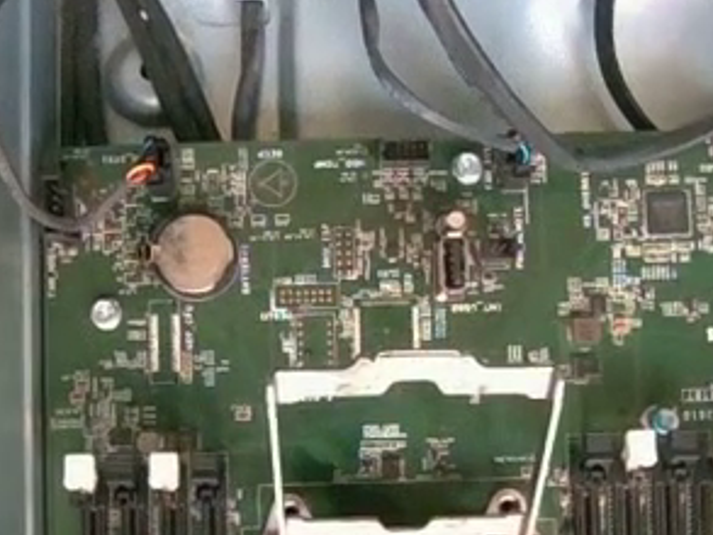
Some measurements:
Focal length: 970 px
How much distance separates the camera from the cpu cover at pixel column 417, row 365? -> Approx. 24.2 centimeters
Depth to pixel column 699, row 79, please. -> Approx. 27.5 centimeters
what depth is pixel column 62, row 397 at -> Approx. 24.4 centimeters
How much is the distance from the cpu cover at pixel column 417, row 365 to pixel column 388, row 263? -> Approx. 2.8 centimeters
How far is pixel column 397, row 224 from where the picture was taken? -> Approx. 25.3 centimeters
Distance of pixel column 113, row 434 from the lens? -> Approx. 24.3 centimeters
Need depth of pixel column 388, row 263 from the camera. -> Approx. 25.2 centimeters
